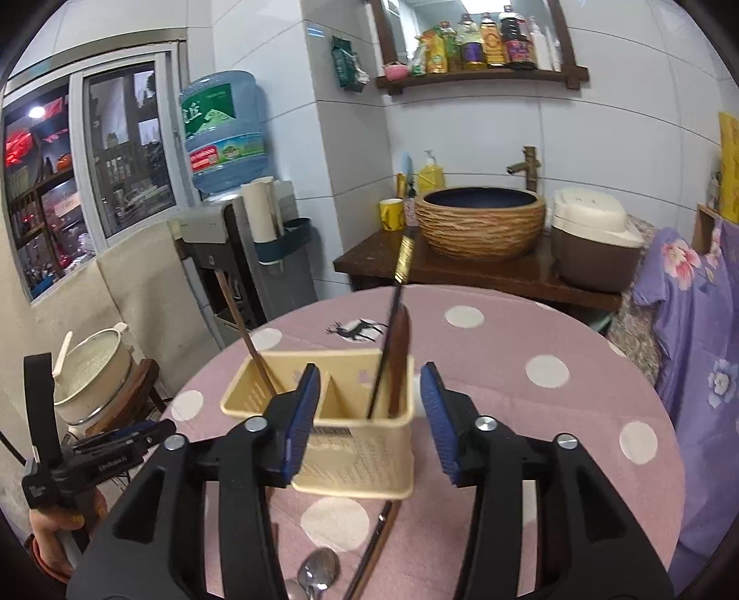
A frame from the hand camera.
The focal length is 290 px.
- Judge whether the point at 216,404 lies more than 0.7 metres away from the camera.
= nope
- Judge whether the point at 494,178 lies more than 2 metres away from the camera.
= nope
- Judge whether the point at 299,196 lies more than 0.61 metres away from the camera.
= yep
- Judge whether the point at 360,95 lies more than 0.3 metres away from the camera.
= yep
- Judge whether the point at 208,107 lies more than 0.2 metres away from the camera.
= yep
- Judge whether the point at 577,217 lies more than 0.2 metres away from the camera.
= yep
